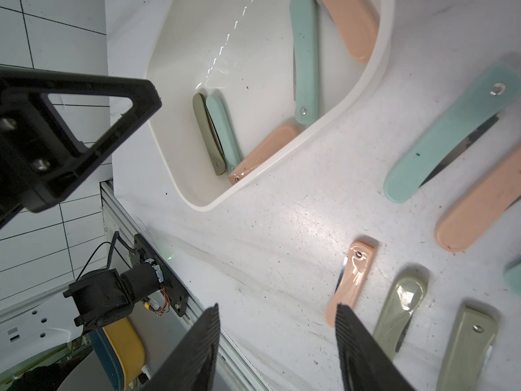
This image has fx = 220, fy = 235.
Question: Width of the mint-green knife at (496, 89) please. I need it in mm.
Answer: 25 millimetres.

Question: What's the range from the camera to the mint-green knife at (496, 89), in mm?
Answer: 131 millimetres.

